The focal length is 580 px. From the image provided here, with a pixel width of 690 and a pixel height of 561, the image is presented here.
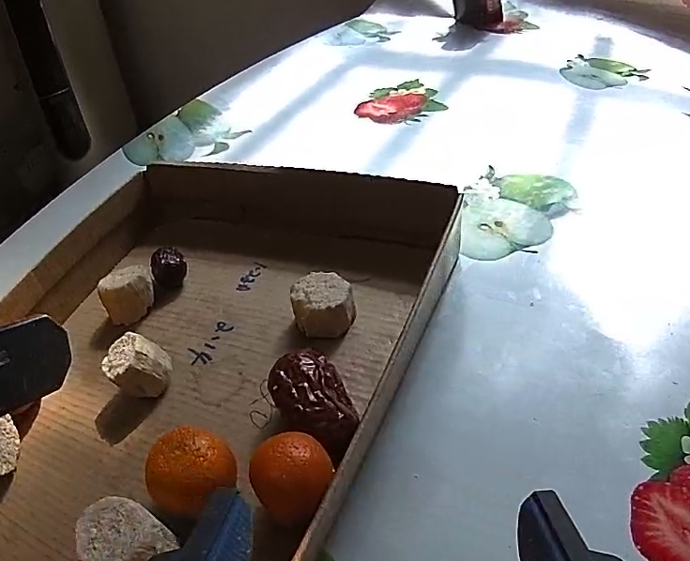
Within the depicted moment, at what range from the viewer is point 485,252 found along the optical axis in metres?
0.284

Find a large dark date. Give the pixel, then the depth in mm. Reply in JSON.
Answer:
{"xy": [312, 395], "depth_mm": 200}

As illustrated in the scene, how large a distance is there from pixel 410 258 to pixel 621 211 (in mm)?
125

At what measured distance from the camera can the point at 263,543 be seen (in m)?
0.180

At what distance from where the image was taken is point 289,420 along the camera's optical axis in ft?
0.662

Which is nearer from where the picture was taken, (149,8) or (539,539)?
(539,539)

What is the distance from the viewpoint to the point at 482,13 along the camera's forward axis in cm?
58.3

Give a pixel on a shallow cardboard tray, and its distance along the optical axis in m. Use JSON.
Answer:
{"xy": [391, 359], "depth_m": 0.192}

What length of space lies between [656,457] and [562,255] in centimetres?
11.9

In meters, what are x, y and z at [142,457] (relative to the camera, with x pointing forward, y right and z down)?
(0.215, -0.083, 0.069)

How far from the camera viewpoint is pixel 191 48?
1.731m

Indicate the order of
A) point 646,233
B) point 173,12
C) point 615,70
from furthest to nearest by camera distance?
point 173,12
point 615,70
point 646,233

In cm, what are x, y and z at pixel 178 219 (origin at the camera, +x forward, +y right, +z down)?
(35.1, -10.4, -3.9)

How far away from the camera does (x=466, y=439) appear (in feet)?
0.666

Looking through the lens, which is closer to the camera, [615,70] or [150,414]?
[150,414]

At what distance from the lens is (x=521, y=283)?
0.262m

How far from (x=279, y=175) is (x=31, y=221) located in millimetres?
181

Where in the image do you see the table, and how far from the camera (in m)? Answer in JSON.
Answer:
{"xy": [579, 284], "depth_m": 0.255}

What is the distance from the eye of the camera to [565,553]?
0.084m

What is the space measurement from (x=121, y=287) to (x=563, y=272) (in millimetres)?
214
